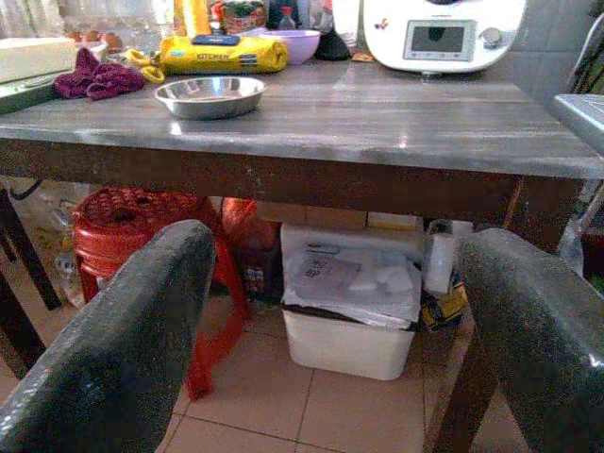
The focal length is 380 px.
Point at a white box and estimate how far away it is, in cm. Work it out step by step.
Pixel: (332, 344)
Endpoints: (288, 337), (405, 357)
Size in pixels = sqrt((405 - 288)**2 + (357 - 337)**2) = 119 px
Physical size ~ 29.3 cm
Depth = focal length * physical size / size in pixels = 380 * 29.3 / 119 = 93.6 cm
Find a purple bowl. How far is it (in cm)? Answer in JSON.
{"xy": [300, 41], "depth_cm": 84.2}
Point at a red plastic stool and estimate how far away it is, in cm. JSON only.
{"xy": [116, 221], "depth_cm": 79.6}
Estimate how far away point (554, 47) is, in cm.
92.3
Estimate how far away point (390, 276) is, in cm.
90.6
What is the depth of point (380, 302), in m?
0.859
